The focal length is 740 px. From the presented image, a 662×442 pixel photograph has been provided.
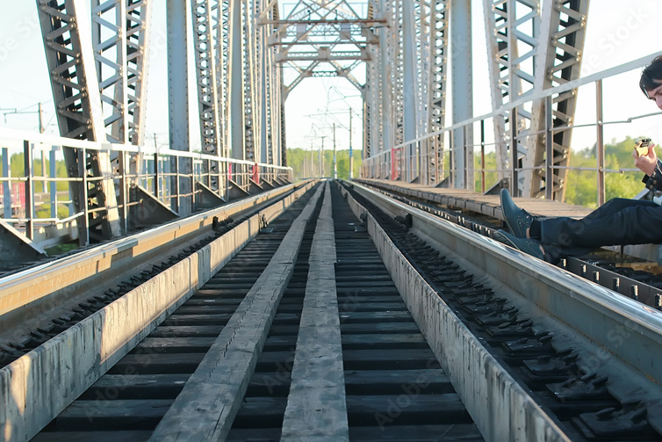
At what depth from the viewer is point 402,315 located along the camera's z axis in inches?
166

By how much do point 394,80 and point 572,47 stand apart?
27.6 metres

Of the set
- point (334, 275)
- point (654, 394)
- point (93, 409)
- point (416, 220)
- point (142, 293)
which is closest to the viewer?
point (654, 394)

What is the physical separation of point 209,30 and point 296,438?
18388 mm

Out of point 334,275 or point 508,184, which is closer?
point 334,275

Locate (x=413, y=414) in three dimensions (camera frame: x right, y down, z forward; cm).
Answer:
(29, 66, 252)

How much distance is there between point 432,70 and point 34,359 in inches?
750

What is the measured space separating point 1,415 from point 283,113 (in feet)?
207

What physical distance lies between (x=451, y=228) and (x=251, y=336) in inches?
107

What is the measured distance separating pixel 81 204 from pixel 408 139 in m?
21.3

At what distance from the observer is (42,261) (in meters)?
5.32

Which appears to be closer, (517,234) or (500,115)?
(517,234)

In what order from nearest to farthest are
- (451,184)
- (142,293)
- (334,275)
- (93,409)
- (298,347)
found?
(93,409), (298,347), (142,293), (334,275), (451,184)

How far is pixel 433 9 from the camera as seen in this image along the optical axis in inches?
778

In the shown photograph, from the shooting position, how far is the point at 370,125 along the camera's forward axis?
188 ft

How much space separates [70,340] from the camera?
276cm

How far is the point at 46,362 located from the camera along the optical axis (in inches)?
99.2

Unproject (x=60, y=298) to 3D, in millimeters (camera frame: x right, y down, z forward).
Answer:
(-1397, 399, 3855)

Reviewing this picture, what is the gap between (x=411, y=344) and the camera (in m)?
3.55

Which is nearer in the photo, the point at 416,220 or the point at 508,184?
the point at 416,220

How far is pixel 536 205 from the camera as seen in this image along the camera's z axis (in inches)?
279

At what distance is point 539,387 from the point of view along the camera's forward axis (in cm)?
242

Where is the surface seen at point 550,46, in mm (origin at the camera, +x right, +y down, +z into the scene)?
(2436, -1942, 8130)
